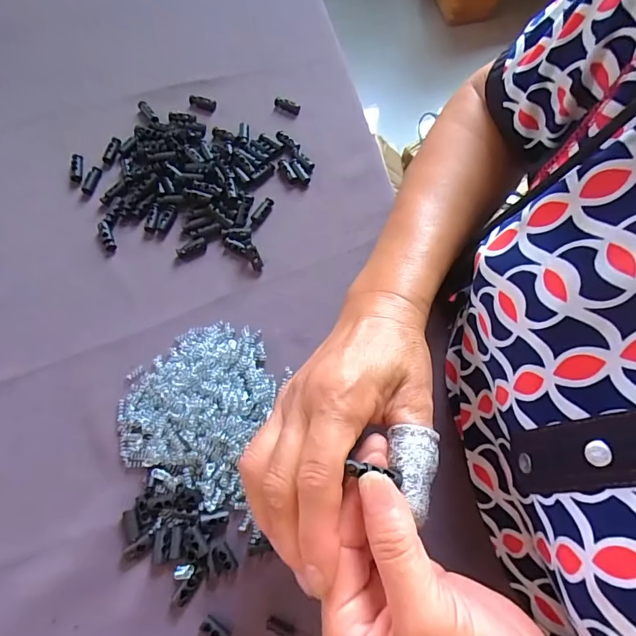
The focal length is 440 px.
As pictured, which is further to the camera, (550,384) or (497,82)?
(497,82)

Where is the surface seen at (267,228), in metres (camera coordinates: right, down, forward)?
(-0.043, -0.076, 0.370)

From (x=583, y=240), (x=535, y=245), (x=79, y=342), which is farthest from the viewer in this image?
(x=79, y=342)

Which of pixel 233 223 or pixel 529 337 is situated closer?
pixel 529 337

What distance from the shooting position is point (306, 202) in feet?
1.255

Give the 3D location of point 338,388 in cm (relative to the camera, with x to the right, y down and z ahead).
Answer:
(0.9, 3.2, 20.0)

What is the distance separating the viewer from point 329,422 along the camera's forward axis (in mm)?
193

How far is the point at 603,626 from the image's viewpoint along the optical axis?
0.175 metres

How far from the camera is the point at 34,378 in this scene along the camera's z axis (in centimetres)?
31.8

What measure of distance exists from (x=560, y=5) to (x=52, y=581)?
0.462 m

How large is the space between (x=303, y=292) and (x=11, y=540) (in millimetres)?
255

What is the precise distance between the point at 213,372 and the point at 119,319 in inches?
3.69

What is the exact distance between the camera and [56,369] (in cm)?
32.2

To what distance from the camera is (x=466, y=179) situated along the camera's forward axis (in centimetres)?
29.5

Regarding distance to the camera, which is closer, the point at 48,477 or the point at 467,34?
the point at 48,477

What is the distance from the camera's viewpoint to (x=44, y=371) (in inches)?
12.61

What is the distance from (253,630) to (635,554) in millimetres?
211

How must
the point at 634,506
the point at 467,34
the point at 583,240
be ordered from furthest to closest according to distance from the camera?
the point at 467,34, the point at 583,240, the point at 634,506

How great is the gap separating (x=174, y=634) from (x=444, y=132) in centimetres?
37.0

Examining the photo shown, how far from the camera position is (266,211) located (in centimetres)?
37.1

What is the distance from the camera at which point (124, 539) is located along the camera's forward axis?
276 millimetres

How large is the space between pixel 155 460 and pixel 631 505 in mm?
258

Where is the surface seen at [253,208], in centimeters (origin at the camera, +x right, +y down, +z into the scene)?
(-5.5, -9.3, 37.4)
